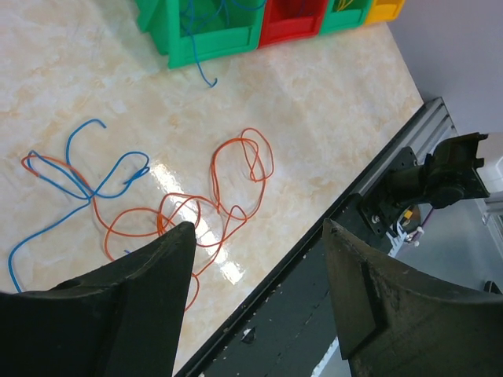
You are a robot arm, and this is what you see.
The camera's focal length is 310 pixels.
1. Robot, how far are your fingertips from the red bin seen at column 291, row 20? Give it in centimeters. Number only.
34.0
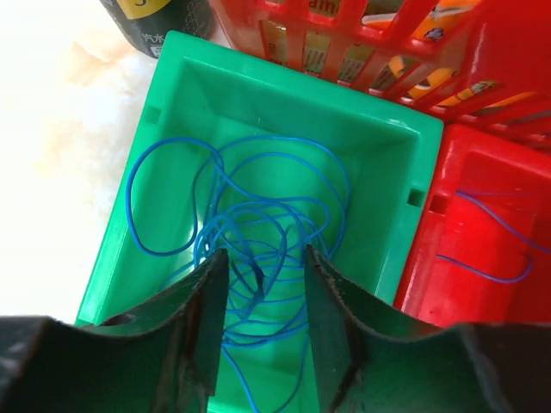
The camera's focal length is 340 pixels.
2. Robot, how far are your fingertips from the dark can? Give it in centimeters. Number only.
12.8
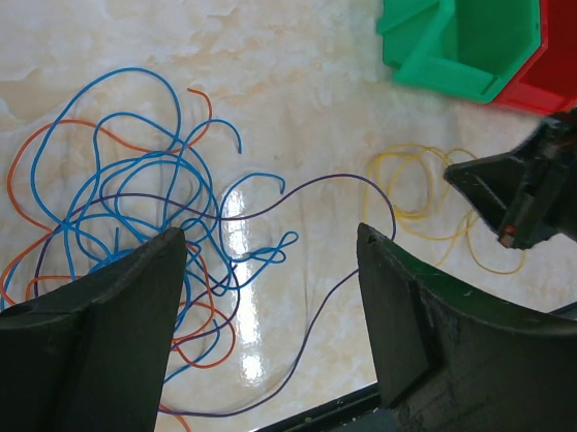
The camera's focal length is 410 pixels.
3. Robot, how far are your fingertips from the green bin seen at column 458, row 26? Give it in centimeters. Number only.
38.2
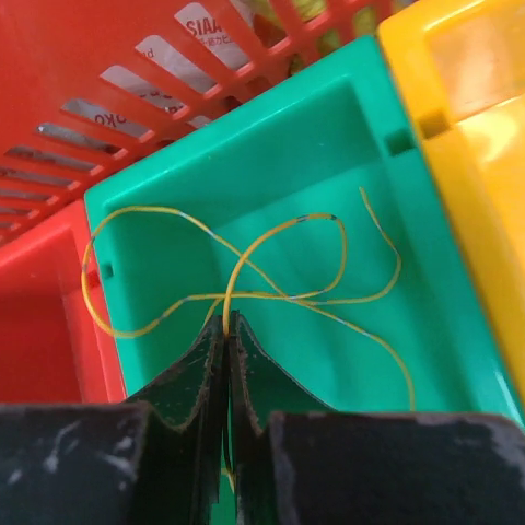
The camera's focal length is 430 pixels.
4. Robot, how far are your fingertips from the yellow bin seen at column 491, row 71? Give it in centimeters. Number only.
12.4
